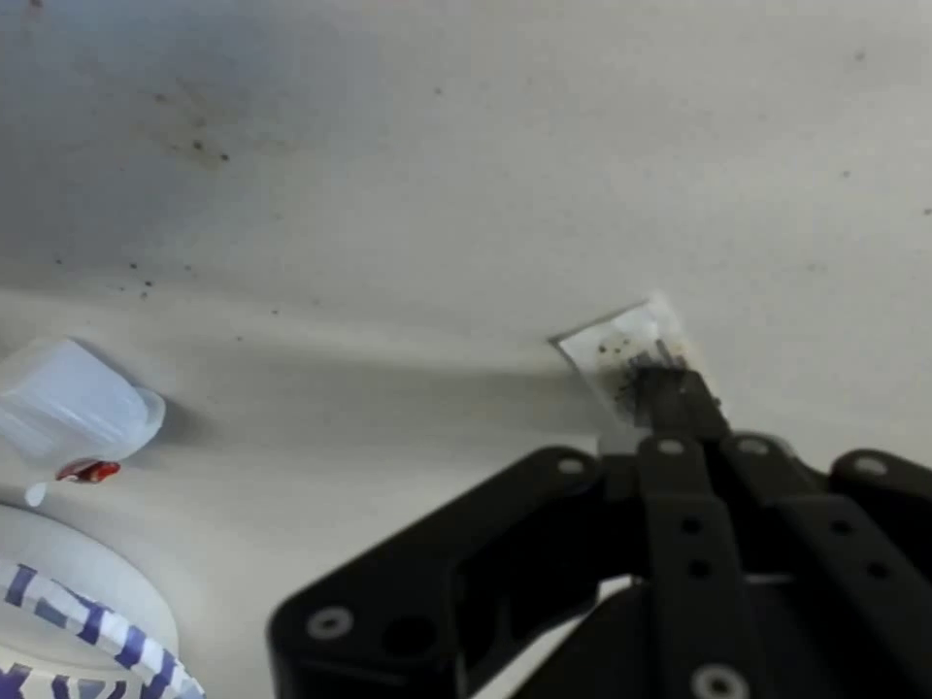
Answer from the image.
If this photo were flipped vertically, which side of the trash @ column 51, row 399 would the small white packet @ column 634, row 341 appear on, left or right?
right
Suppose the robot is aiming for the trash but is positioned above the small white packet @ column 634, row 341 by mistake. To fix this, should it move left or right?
left
